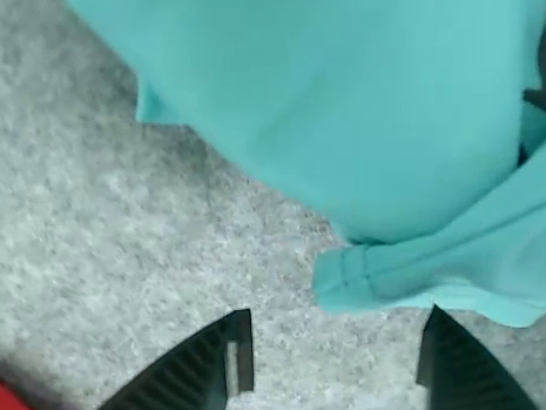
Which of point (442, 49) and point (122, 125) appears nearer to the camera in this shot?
point (442, 49)

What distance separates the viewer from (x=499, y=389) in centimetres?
9.6

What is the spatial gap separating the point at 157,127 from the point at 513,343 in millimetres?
142

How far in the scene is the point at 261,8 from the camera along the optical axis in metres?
0.092

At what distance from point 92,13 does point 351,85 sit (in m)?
0.046

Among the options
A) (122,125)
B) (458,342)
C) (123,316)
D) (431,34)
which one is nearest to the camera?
(431,34)

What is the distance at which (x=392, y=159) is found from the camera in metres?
0.102

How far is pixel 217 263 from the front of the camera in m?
0.162

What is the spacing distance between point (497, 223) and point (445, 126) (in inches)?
0.84

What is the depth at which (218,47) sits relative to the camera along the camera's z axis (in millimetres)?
95

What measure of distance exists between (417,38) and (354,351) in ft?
0.389

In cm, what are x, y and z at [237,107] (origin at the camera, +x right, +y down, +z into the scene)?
(-0.7, -1.8, 10.0)

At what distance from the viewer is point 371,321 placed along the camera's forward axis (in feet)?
0.577

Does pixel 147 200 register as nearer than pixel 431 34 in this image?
No

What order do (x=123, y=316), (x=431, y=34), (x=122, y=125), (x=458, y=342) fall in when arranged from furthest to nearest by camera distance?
1. (x=123, y=316)
2. (x=122, y=125)
3. (x=458, y=342)
4. (x=431, y=34)

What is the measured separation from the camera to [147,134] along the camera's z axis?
0.143 meters

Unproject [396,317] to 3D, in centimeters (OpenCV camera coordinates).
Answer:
(4.2, 3.8, 17.6)

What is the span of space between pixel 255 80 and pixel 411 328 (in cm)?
11.5

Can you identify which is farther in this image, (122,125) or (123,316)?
(123,316)

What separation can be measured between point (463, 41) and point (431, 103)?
1.1 cm

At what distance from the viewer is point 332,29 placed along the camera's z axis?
9.3 centimetres

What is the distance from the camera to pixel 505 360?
0.616 feet

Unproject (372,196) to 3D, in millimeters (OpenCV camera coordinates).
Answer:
(20, -2, 107)
